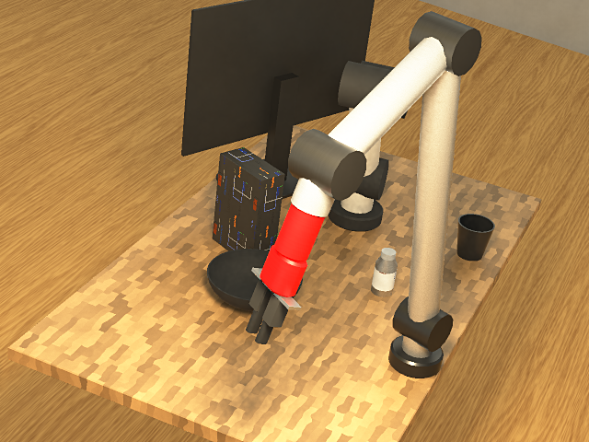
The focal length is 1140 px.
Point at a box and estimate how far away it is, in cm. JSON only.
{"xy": [247, 202], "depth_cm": 236.4}
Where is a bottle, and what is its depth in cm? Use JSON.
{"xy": [385, 273], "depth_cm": 234.7}
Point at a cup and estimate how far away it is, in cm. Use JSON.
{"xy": [473, 236], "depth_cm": 250.0}
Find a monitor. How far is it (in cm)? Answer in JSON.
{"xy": [269, 71], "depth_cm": 258.4}
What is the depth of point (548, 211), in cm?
427.4
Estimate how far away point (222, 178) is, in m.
2.411
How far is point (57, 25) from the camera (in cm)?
532.6
